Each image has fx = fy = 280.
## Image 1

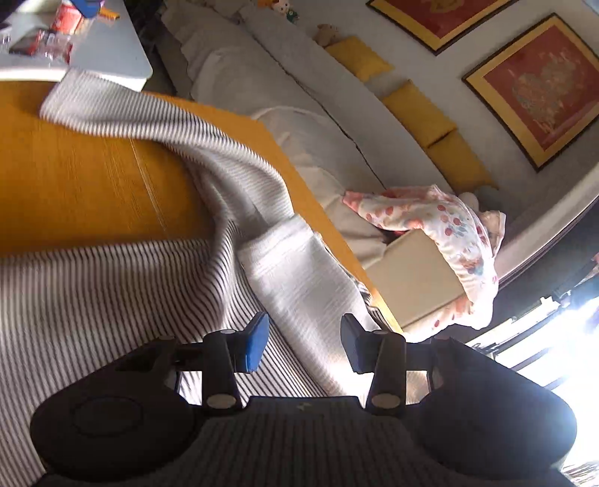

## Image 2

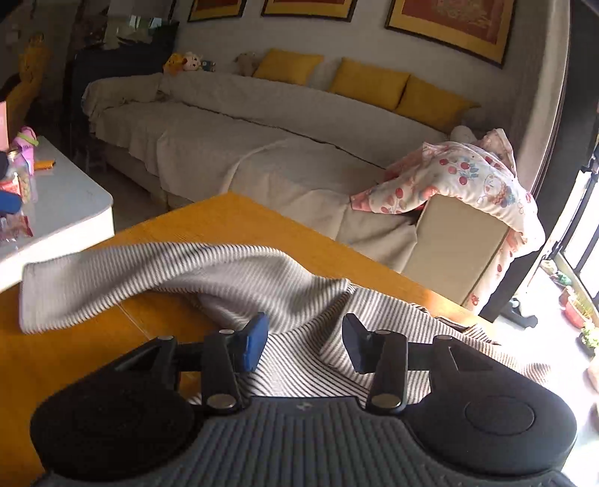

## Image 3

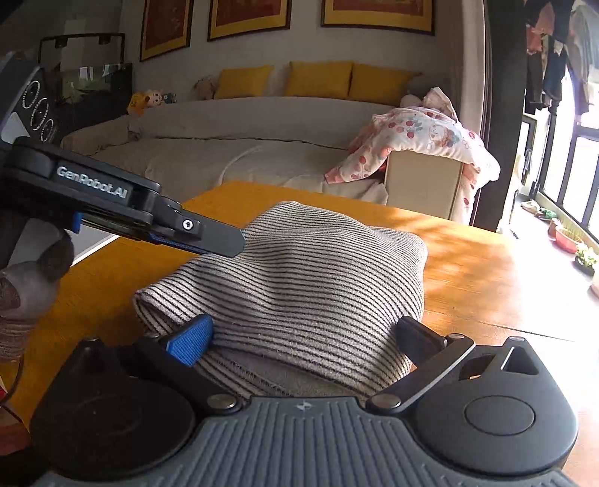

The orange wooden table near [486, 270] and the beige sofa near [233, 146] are 128.4 cm apart.
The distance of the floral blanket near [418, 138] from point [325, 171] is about 37.5 cm.
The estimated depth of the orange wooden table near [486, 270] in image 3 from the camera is 30.9 cm.
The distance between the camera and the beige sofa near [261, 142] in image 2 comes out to 104.9 cm.
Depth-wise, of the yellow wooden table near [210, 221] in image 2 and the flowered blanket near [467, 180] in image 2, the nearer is the yellow wooden table.
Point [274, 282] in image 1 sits 21.0 cm from the camera.
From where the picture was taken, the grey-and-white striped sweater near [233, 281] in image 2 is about 22.5 cm away.
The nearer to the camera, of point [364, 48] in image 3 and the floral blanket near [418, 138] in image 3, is the floral blanket near [418, 138] in image 3.
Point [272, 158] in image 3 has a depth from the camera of 109.3 cm.
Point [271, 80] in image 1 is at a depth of 106.6 cm.
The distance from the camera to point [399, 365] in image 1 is 7.3 cm.
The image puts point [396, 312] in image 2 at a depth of 23.3 cm.
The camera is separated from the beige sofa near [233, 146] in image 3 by 129.9 cm.
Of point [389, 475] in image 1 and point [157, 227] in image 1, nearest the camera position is point [389, 475] in image 1.
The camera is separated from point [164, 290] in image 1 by 15.1 cm.
